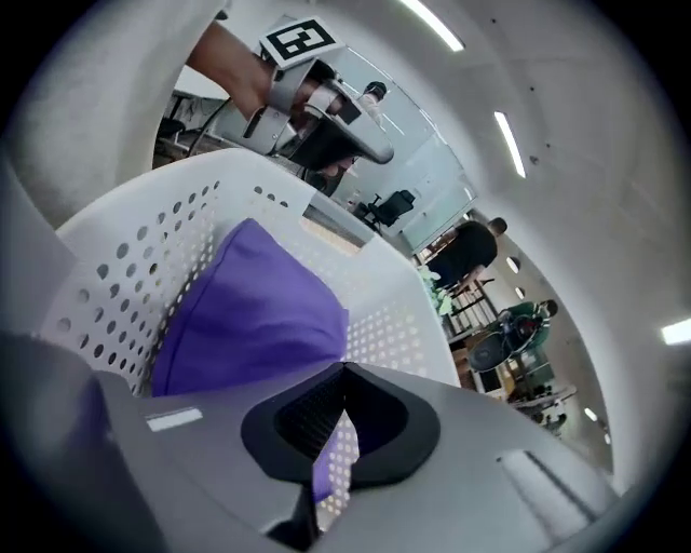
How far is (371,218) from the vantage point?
10.693 ft

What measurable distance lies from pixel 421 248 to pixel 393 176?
81.71 inches

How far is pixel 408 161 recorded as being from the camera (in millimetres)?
2543

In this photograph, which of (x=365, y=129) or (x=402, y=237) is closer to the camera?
(x=365, y=129)

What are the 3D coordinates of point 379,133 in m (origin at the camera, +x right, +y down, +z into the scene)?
(0.037, -0.163, 0.143)

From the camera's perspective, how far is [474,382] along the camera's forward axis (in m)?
2.191

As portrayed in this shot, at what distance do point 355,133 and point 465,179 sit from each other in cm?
421.6

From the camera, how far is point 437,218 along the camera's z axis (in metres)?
3.565

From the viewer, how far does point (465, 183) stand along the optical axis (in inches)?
111.10

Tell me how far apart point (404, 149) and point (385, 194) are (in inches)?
36.74

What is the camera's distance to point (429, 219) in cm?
359.2

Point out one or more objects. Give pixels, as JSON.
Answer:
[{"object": "basket wall", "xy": [141, 258]}, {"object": "purple laundry", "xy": [254, 313]}]

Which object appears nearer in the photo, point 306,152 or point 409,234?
point 306,152

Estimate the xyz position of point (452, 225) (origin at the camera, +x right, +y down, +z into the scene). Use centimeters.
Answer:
(271.0, -138.5, 359.8)

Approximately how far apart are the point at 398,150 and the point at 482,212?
2486mm

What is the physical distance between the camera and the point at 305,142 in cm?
16.5

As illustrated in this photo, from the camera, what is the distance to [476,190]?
2884mm

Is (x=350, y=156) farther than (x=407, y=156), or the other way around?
(x=407, y=156)
